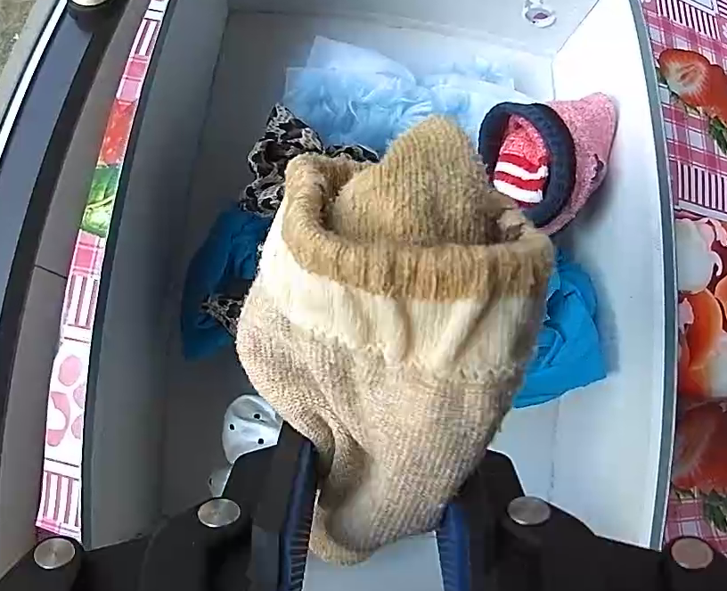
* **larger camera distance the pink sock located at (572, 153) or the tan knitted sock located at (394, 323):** the pink sock
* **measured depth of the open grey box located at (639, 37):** 20.6 centimeters
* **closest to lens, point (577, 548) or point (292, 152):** point (577, 548)
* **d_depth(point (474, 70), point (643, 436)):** 7.8 centimeters
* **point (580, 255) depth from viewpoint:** 25.7 centimeters
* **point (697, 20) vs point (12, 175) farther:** point (12, 175)
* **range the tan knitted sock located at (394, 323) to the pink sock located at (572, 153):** 16.7 centimeters
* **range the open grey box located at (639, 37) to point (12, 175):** 70.8 centimeters
